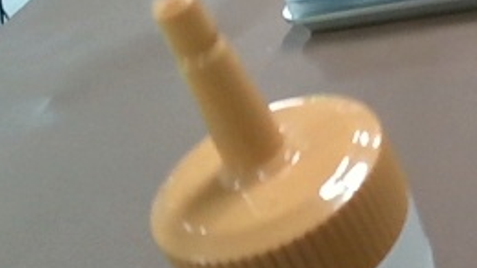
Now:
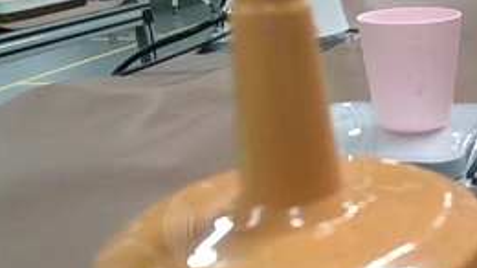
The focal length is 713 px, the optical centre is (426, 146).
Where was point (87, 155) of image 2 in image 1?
[131, 25]
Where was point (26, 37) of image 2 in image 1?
out of view
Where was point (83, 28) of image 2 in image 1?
out of view
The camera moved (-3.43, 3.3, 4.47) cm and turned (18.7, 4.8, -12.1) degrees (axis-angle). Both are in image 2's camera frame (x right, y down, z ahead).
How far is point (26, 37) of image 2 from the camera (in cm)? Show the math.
In image 1: out of view, so can't triangulate
Depth ≈ 158.4 cm
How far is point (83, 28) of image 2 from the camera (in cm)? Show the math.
In image 1: out of view, so can't triangulate
Depth ≈ 175.6 cm
